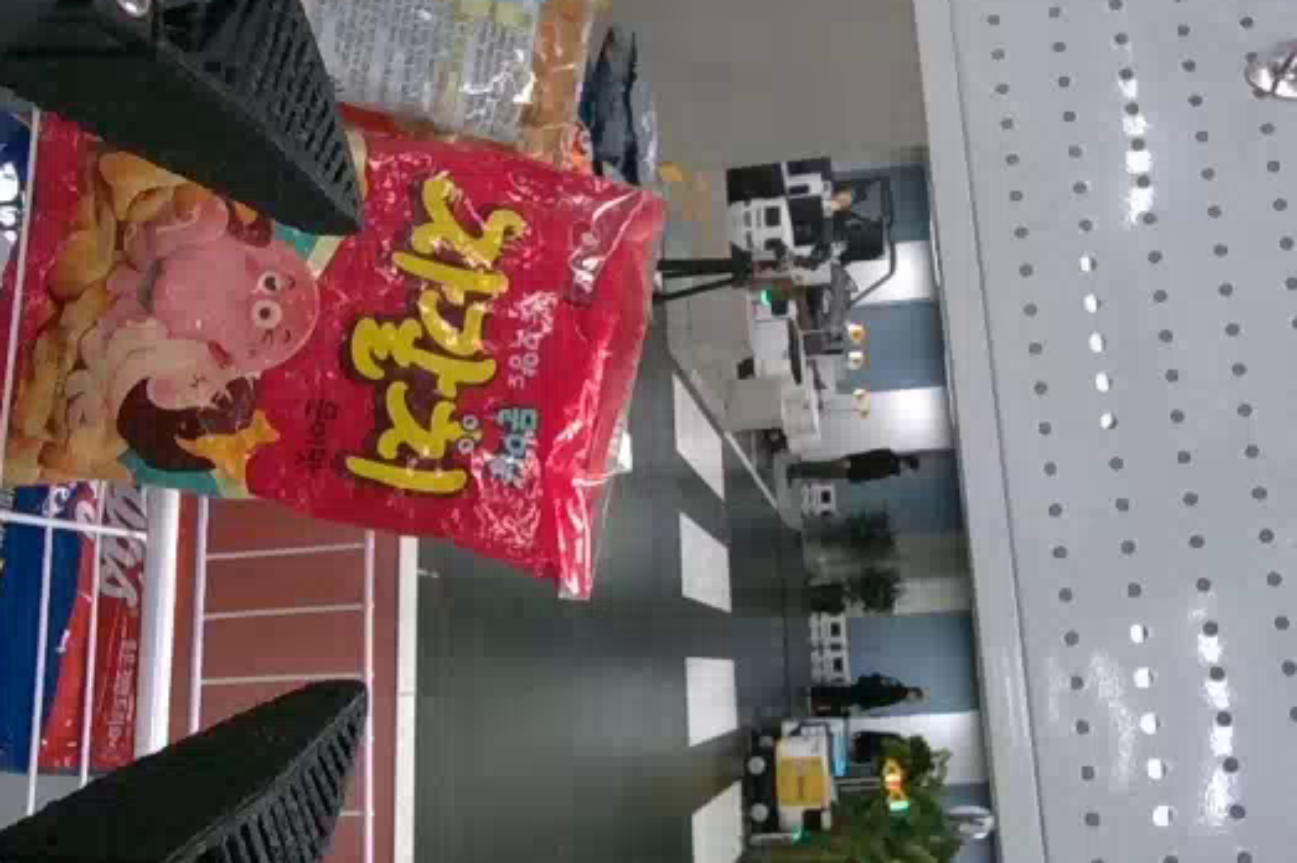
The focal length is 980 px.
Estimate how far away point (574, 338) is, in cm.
40.2
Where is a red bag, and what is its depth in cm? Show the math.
Pixel: (420, 373)
Edge pixels: (27, 268), (630, 391)
Span in pixels = √((630 − 27)² + (391 − 268)²) = 615 px
True span ≈ 23.4 cm
Depth = focal length × true span / span in pixels = 980 × 23.4 / 615 = 37.3 cm
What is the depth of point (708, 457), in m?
6.10
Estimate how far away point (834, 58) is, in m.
2.10
